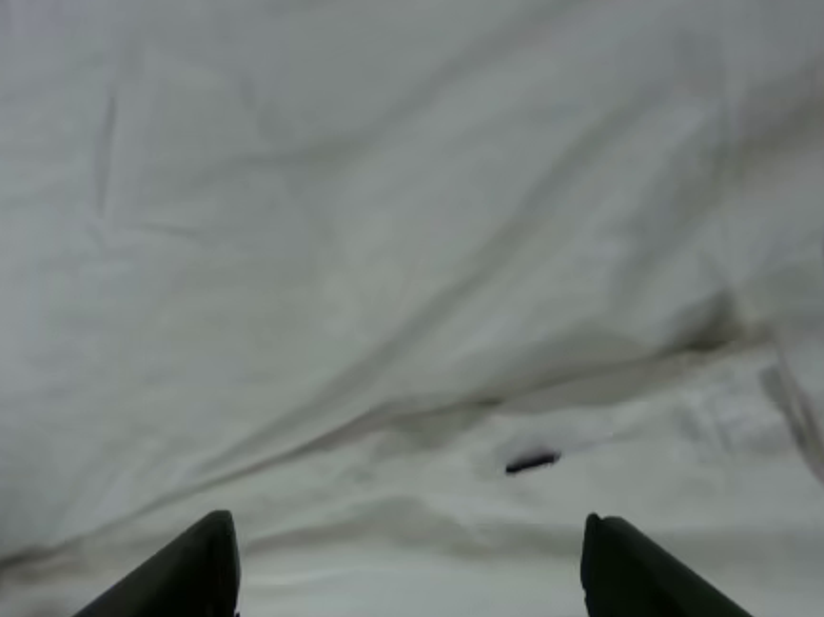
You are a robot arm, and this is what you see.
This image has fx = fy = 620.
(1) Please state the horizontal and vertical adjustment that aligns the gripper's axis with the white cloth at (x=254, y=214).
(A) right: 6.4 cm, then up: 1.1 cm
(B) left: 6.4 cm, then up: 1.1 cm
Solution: B
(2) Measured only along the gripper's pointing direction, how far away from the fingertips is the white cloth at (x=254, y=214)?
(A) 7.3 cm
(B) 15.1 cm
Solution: B
